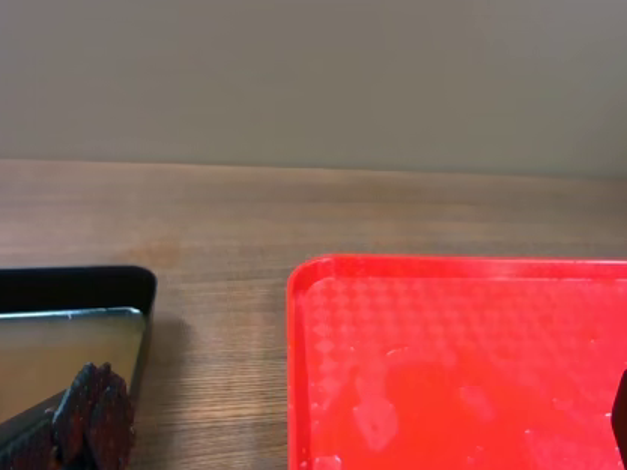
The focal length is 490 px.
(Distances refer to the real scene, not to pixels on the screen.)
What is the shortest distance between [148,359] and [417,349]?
182 mm

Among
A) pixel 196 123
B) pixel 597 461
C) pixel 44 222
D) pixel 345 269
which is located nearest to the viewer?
pixel 597 461

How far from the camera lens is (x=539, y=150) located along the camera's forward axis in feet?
2.107

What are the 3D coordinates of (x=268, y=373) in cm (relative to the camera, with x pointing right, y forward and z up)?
(-2.9, 32.7, -9.1)

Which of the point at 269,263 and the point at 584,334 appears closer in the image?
the point at 584,334

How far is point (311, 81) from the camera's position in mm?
564

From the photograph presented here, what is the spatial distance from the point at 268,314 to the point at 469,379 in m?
0.153

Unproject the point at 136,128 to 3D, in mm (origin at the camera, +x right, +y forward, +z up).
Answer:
(-197, 573, 120)

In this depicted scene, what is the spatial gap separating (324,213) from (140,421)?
0.913 feet

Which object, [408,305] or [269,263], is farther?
[269,263]

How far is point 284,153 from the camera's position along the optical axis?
60.8 cm

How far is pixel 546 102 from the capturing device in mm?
607

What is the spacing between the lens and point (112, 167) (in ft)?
1.886

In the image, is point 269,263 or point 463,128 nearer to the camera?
point 269,263

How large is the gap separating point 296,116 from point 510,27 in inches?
10.85

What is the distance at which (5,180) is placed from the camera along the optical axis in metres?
0.534

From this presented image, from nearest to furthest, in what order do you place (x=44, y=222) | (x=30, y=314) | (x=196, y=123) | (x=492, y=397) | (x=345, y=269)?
1. (x=492, y=397)
2. (x=30, y=314)
3. (x=345, y=269)
4. (x=44, y=222)
5. (x=196, y=123)

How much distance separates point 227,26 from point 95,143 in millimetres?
201

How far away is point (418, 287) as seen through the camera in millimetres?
409

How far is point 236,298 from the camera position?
1.282 ft

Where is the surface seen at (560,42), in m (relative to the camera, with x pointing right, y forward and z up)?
(0.305, 0.566, 0.239)

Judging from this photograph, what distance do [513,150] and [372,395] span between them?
45.9cm

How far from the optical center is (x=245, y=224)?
0.486 metres
